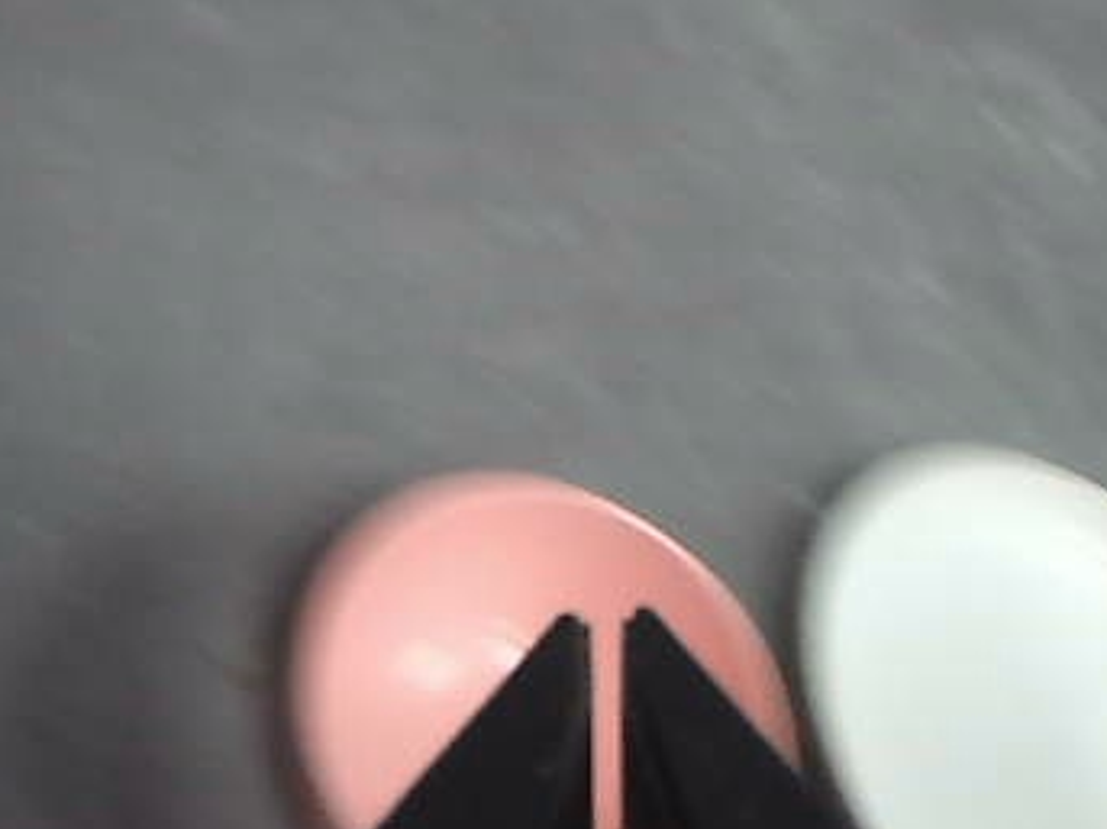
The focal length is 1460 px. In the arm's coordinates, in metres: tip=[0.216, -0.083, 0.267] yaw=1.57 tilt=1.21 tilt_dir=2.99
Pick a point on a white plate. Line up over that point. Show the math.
White plate: at (1076, 737)
Spot straight below the gripper: below the picture
Offset right in the picture ~ 0.258 m
Offset up in the picture ~ 0.180 m
Picture right, in the arm's axes = (cos(yaw), sin(yaw)) = (cos(1.57), sin(1.57)) = (0.001, 1.000)
Picture up, in the arm's axes = (-sin(yaw), cos(yaw)) = (-1.000, 0.001)
Move = offset right * picture right + offset up * picture up = 0.258 * (0.001, 1.000) + 0.180 * (-1.000, 0.001) = (-0.180, 0.258) m
Target = tip + move = (0.216, -0.083) + (-0.180, 0.258) = (0.036, 0.175) m
Length of the move = sqrt((-0.180)**2 + 0.258**2) = 0.315 m
Already lined up (within 0.02 m)? 0.315 >= 0.02, so no
